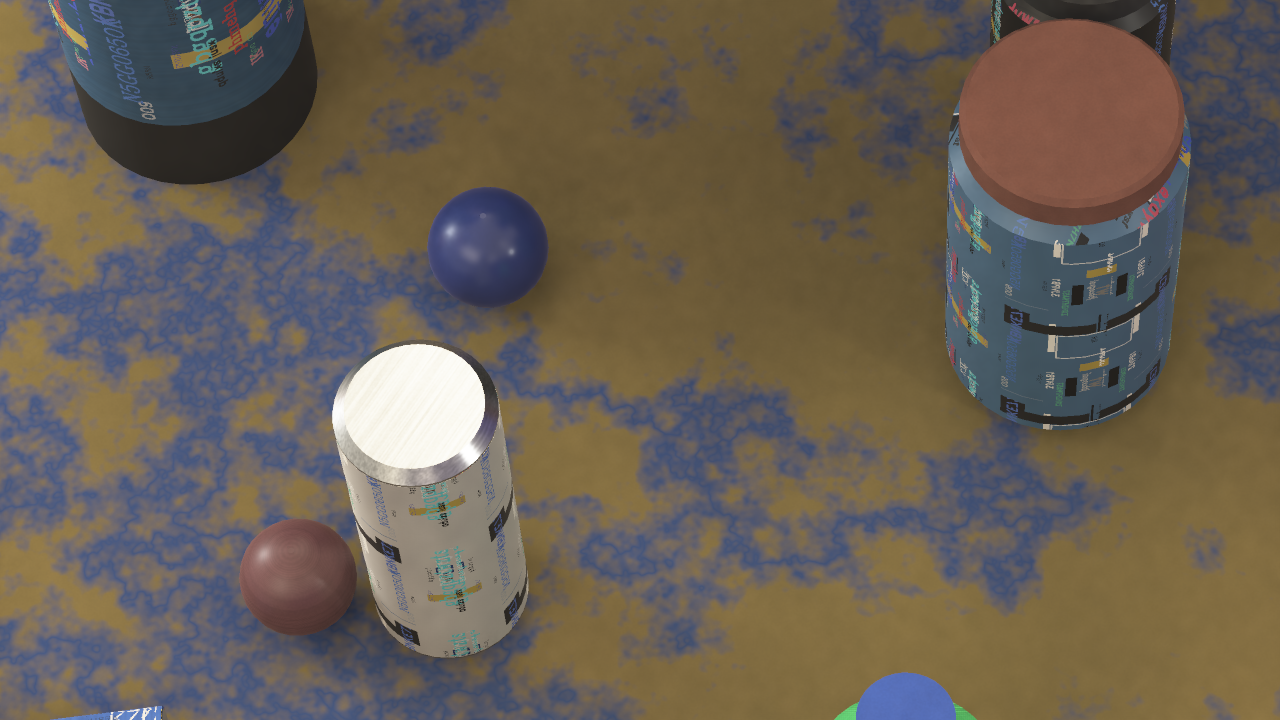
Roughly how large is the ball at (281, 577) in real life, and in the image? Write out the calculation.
Actual size ≈ 3.9 cm
Edges: (239, 577), (356, 577)
Size in pixels = 356 - 239 = 117 px
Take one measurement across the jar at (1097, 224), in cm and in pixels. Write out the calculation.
Actual size ≈ 7.7 cm
Edges: (947, 222), (1182, 226)
Size in pixels = √((1182 - 947)² + (226 - 222)²) = 235 px
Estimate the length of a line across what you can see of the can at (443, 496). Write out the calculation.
Actual size ≈ 5.2 cm
Edges: (355, 517), (511, 480)
Size in pixels = √((511 - 355)² + (517 - 480)²) = 160 px
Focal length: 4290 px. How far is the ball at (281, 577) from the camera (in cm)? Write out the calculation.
Distance = focal length · actual size / size in pixels = 4290 · 3.9 / 117 = 143.0 cm
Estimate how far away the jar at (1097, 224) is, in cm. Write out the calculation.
Distance = focal length · actual size / size in pixels = 4290 · 7.7 / 235 = 140.6 cm
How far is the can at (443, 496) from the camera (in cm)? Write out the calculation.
Distance = focal length · actual size / size in pixels = 4290 · 5.2 / 160 = 139.4 cm
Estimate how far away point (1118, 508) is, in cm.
147.7
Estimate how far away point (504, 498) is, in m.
1.393
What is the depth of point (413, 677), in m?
1.459
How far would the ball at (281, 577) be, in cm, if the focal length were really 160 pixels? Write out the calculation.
Distance = focal length · actual size / size in pixels = 160 · 3.9 / 117 = 5.3 cm
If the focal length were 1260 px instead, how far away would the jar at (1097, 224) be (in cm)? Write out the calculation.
Distance = focal length · actual size / size in pixels = 1260 · 7.7 / 235 = 41.3 cm
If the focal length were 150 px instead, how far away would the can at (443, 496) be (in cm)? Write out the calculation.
Distance = focal length · actual size / size in pixels = 150 · 5.2 / 160 = 4.9 cm
